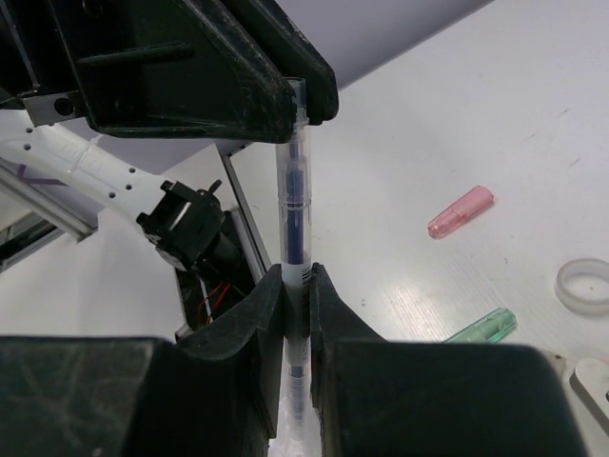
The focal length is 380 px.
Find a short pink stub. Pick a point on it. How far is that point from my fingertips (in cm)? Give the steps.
Where the fingertips would meet: pixel (298, 273), depth ≈ 14.9 cm
Short pink stub: pixel (479, 199), depth ≈ 43.6 cm
Forward = object depth − fingertip depth = 43.6 − 14.9 = 28.7 cm
Right of the fingertips ≈ 20.1 cm
Down from the fingertips ≈ -5.0 cm
Total distance = √(forward² + right² + down²) = √(28.7² + 20.1² + (-5.0)²) = 35.4 cm
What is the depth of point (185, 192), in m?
0.422
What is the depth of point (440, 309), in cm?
39.2
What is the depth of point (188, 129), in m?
0.112
